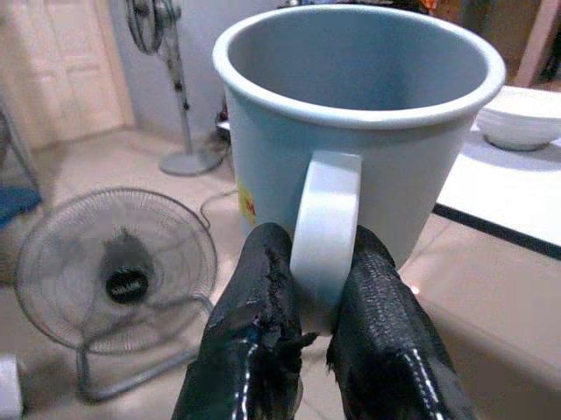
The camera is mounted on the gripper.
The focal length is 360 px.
The point at (486,143) and the point at (218,304): which is further from the camera?
The point at (486,143).
Give the depth of the point at (188,353) relative to the camera.
91.2 centimeters.
Which is the more faraway one, the point at (304,263) or the point at (102,252)?
The point at (102,252).
Say the depth of the mug @ (359,131).
8.3 centimeters.
So how far away from us is the point at (345,220) in this picture?
7.2 centimeters.
Estimate how far the point at (345,220) lies from the mug @ (359,131) in the physical scene.
2.4 centimeters.
